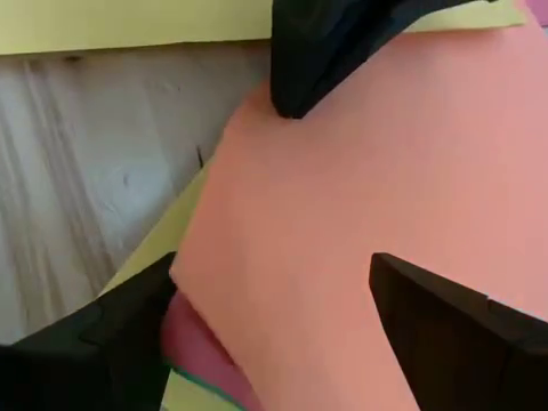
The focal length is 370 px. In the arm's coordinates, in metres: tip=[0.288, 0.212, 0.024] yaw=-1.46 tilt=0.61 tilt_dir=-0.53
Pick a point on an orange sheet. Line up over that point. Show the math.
Orange sheet: pixel (442, 169)
Spot straight below the gripper: (256, 266)
Gap right in the picture: about 0.098 m
Gap up in the picture: about 0.043 m
Picture right, in the arm's axes = (cos(yaw), sin(yaw)) = (cos(-1.46), sin(-1.46)) = (0.111, -0.994)
Picture up, in the arm's axes = (-sin(yaw), cos(yaw)) = (0.994, 0.111)
Move = gap right * picture right + gap up * picture up = 0.098 * (0.111, -0.994) + 0.043 * (0.994, 0.111) = (0.054, -0.093) m
Target = tip + move = (0.288, 0.212) + (0.054, -0.093) = (0.342, 0.119) m
Length of the move = sqrt(0.054^2 + (-0.093)^2) = 0.108 m
Lined up to begin with (within 0.02 m)? 0.108 >= 0.02, so no
